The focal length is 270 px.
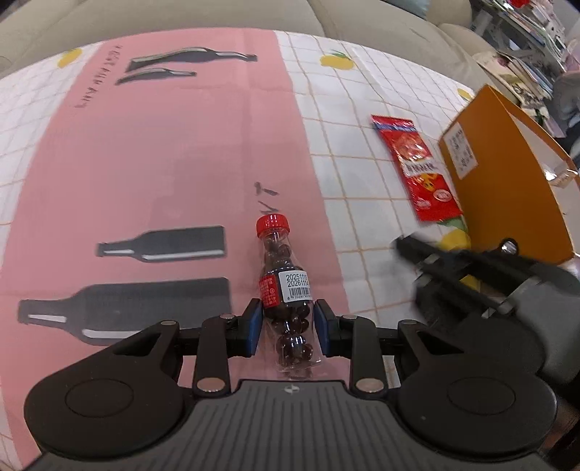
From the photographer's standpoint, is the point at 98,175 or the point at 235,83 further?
the point at 235,83

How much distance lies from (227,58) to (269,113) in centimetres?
12.5

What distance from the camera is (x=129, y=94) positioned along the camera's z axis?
22.2 cm

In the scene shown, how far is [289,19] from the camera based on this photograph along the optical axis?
0.391 meters

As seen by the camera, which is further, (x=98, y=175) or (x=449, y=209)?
(x=449, y=209)

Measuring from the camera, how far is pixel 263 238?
17.0 cm

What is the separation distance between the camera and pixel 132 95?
0.731 ft

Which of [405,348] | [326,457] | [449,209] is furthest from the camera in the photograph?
[449,209]

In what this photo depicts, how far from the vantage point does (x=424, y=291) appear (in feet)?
0.441

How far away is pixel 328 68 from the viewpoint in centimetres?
31.7

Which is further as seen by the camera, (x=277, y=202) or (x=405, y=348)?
(x=277, y=202)

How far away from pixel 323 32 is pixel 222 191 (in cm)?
43.9

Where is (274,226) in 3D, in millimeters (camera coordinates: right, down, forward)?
(-11, -10, 166)

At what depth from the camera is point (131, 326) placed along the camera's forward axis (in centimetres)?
14.6

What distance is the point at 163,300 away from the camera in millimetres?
159

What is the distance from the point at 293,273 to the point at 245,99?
20.0 centimetres

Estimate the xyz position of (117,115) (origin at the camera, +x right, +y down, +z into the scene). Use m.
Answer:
(-0.175, -0.128, 0.208)

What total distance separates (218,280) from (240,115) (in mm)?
163

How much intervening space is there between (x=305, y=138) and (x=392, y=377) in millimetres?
219

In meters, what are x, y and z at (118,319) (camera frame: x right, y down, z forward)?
(-0.113, 0.050, 0.145)

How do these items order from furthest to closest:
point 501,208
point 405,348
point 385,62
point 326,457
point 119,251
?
point 385,62 → point 501,208 → point 119,251 → point 405,348 → point 326,457

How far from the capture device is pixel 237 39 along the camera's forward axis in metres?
0.308

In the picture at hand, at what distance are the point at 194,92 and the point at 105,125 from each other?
0.099m
